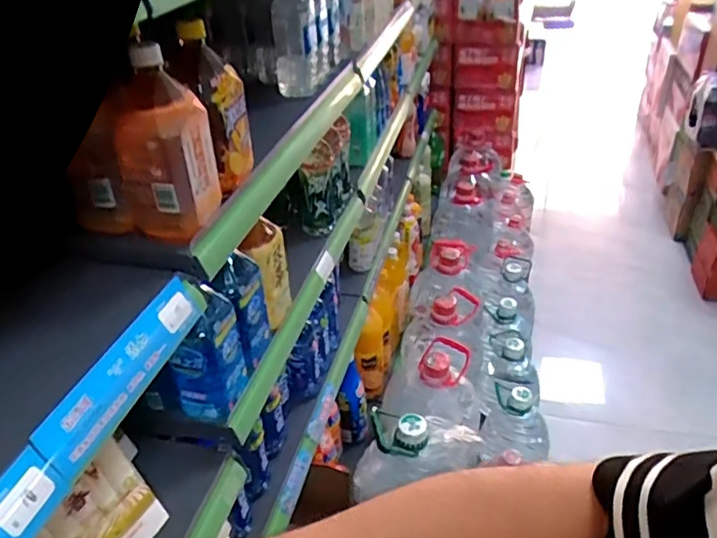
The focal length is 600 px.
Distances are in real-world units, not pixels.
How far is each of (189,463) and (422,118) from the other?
1.525m

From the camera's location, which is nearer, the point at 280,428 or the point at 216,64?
the point at 216,64

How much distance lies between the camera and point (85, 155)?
0.601 m

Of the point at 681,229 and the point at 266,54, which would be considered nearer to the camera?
the point at 266,54

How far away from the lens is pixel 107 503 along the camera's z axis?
66.9 cm

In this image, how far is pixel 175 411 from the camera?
0.797 m

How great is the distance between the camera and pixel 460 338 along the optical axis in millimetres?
1698

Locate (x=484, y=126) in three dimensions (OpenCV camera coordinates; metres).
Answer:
(0.473, -0.535, 2.236)

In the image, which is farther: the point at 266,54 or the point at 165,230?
the point at 266,54

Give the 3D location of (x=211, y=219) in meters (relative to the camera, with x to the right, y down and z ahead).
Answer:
(-0.164, -0.056, 0.664)

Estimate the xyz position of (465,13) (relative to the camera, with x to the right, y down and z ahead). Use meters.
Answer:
(0.344, -0.821, 1.915)

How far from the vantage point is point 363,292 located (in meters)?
1.461

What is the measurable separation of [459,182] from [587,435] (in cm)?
91.4

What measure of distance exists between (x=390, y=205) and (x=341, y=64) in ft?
2.029

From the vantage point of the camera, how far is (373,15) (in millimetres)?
1194

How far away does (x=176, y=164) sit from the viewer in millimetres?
583

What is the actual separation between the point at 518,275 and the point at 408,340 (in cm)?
39.9

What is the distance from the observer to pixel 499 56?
2012 millimetres

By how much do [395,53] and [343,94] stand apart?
0.492 m

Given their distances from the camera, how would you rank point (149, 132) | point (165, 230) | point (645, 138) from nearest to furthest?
point (149, 132) < point (165, 230) < point (645, 138)

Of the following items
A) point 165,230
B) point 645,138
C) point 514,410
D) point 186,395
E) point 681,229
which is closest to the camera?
point 165,230

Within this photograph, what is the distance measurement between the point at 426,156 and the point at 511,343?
36.39 inches

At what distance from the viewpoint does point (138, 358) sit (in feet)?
1.773
